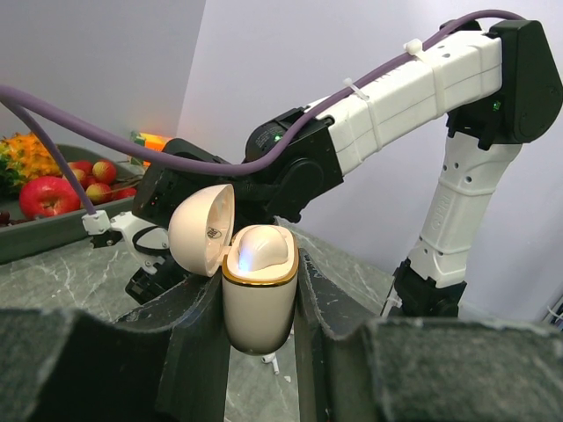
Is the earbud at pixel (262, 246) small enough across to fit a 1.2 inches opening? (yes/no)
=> yes
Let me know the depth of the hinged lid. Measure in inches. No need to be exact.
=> 4 inches
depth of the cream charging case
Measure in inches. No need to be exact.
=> 4 inches
